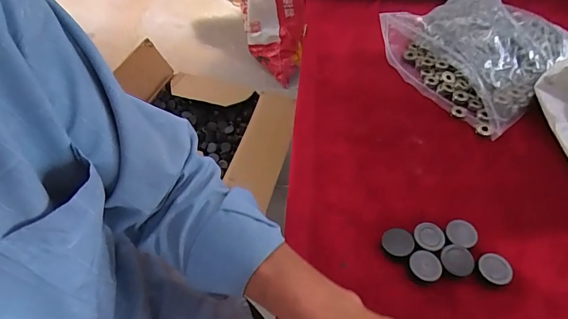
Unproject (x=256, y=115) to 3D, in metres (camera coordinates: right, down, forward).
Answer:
(-0.097, -0.157, 1.358)

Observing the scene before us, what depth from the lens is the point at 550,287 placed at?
1.269 ft

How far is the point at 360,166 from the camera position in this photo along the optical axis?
1.593 feet

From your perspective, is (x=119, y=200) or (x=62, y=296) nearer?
(x=62, y=296)

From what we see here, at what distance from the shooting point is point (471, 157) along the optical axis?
493mm

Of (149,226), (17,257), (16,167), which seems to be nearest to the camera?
(16,167)

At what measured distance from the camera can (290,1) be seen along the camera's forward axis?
1.626m

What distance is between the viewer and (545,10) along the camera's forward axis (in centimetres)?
75.3

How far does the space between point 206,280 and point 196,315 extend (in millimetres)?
131

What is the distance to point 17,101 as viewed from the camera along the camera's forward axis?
0.744ft

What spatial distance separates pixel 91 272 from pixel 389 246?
11.08 inches

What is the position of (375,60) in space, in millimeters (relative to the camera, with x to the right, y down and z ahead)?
(147, -159, 613)

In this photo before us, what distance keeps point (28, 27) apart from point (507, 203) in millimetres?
485

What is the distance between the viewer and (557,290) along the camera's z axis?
0.385m

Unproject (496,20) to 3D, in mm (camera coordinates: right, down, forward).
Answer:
(307, -201, 554)

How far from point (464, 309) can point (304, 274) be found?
17.5 cm

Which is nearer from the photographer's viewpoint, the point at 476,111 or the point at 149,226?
the point at 149,226

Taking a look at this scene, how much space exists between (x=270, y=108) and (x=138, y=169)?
1048 mm

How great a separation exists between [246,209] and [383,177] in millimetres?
195

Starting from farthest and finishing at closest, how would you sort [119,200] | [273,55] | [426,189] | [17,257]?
[273,55] → [426,189] → [119,200] → [17,257]

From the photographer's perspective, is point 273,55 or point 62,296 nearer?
point 62,296

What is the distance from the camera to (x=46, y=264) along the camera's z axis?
262mm

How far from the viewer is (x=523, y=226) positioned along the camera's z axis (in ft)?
1.415
